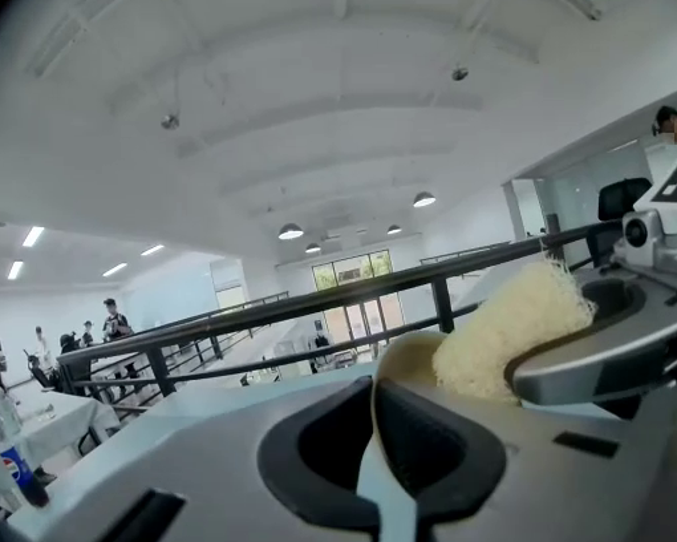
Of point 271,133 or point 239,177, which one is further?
point 239,177

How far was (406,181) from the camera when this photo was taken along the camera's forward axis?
546.3 cm

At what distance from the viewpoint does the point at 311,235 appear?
7.392 metres

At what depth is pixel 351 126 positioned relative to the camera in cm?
340.1

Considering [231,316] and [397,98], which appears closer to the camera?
[231,316]

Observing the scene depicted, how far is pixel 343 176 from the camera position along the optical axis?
15.944 feet

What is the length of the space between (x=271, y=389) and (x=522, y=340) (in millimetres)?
728

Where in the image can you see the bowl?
(389, 379)

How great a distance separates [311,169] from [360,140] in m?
1.290

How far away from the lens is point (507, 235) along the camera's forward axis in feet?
11.731

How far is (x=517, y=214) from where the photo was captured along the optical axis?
10.925 feet

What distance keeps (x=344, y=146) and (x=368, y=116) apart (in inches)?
34.81

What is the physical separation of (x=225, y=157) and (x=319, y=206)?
3.060 m

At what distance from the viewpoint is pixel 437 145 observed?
405.6cm

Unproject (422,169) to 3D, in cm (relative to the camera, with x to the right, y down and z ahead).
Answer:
(226.0, -288.0, 497.9)

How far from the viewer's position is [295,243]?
750.1 cm

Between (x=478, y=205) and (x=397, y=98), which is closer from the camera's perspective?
(x=397, y=98)

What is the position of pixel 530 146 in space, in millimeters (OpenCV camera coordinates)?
(3388, -2389, 2370)
